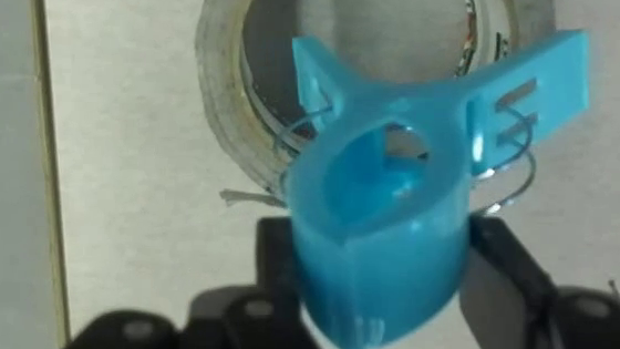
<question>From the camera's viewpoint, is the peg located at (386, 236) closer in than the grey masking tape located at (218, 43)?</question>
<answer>Yes.</answer>
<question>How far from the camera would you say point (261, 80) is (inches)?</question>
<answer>10.9 in.</answer>
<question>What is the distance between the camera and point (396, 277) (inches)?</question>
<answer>5.8 in.</answer>
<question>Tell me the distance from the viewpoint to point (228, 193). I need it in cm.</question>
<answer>28.8 cm.</answer>
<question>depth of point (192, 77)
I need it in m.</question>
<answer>0.276 m.</answer>
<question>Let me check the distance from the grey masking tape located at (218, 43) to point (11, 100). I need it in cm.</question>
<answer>9.3 cm.</answer>
